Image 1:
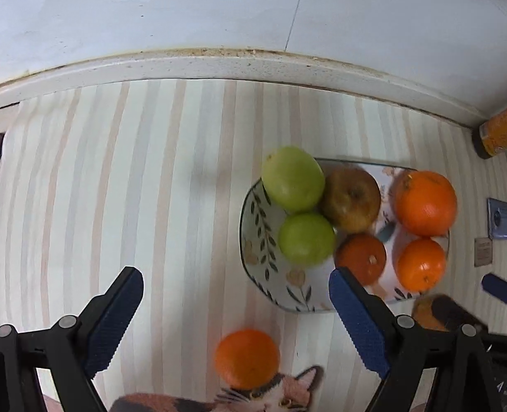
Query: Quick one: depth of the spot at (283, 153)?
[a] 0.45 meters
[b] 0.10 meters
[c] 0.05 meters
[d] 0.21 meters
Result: [d] 0.21 meters
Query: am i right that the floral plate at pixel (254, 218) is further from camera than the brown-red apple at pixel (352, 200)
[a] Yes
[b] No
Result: [a] Yes
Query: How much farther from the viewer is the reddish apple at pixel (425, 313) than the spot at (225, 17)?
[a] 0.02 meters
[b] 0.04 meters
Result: [b] 0.04 meters
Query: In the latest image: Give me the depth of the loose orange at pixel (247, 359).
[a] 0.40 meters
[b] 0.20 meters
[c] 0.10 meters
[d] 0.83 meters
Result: [b] 0.20 meters
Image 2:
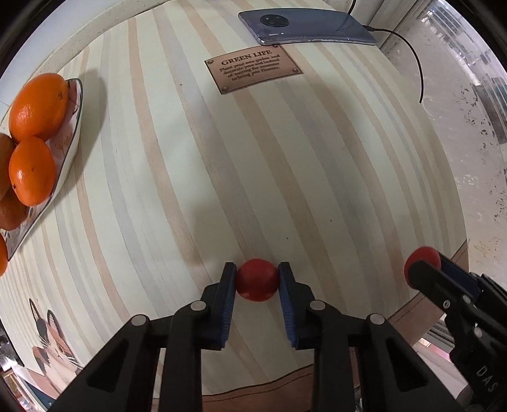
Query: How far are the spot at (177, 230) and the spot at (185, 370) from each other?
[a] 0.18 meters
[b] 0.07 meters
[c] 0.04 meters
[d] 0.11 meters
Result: [d] 0.11 meters
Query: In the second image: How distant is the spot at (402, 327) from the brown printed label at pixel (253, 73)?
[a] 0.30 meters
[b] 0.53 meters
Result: [a] 0.30 meters
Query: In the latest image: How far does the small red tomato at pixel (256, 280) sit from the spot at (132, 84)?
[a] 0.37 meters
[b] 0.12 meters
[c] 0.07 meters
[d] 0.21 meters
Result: [d] 0.21 meters
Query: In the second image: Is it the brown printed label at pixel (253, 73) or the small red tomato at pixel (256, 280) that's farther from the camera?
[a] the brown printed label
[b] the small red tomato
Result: [a] the brown printed label
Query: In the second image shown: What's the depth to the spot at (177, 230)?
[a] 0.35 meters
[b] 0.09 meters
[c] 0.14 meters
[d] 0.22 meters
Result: [c] 0.14 meters
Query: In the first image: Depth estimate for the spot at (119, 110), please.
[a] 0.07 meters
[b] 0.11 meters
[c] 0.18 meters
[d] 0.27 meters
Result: [d] 0.27 meters
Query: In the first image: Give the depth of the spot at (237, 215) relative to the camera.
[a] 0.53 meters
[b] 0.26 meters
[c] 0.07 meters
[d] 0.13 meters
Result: [b] 0.26 meters
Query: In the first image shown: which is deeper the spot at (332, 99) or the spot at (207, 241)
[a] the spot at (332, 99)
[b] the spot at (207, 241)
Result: [a] the spot at (332, 99)
